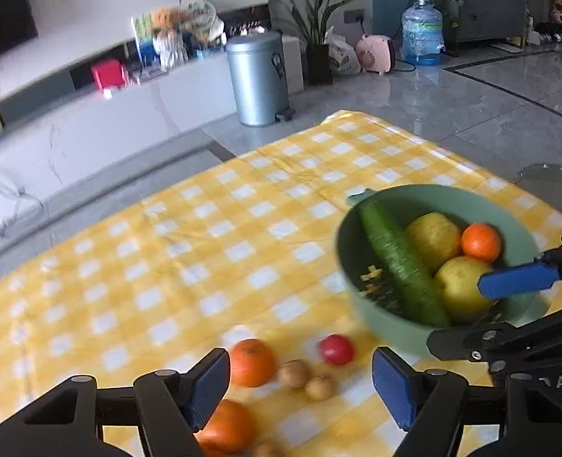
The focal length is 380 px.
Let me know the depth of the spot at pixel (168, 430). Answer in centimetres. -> Approx. 6.9 cm
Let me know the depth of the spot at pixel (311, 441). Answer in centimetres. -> Approx. 28.1 cm
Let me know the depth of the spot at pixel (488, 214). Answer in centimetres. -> Approx. 36.9 cm
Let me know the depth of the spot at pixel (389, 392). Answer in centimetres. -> Approx. 11.4 cm
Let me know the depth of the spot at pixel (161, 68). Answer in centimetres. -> Approx. 167.2 cm
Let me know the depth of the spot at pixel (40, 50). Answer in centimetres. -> Approx. 139.8 cm
